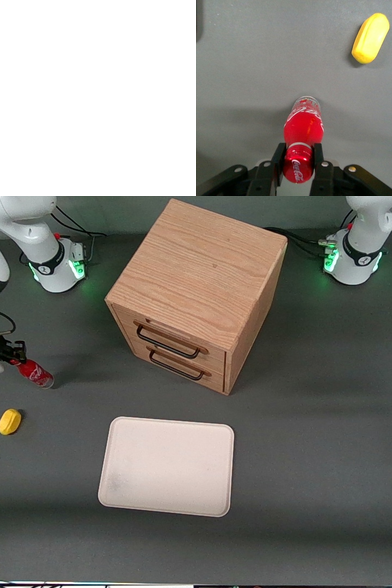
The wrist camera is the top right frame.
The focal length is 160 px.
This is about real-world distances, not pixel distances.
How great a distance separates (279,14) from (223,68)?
15.1cm

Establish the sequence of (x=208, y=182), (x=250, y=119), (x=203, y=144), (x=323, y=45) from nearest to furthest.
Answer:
(x=208, y=182) → (x=323, y=45) → (x=250, y=119) → (x=203, y=144)

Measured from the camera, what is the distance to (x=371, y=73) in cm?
28.9

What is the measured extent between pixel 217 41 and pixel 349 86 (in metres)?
0.27

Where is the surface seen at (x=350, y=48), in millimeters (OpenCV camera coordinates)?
(105, -93, 284)

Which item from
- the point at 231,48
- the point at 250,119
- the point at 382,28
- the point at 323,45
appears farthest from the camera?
the point at 250,119

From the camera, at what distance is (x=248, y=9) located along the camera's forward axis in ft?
0.96

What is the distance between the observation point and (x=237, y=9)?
0.971 feet

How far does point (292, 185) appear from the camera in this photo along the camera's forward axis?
0.36m

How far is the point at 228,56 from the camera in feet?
1.03

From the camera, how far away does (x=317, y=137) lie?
0.542 feet

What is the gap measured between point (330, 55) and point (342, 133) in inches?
6.29

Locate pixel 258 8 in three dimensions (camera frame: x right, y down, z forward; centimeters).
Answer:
(-6.5, -16.3, 29.1)

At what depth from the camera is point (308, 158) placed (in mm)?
124

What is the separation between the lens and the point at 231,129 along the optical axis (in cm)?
34.7

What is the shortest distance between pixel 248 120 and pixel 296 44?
0.18 metres

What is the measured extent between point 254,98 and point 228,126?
0.274ft

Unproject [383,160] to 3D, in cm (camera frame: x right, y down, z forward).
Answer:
(19.2, 13.5, 32.1)

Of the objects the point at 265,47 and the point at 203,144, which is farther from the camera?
the point at 203,144

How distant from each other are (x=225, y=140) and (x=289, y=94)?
17.5cm

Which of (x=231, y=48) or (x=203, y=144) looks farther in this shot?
(x=203, y=144)

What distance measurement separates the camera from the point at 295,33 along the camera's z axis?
29.2cm
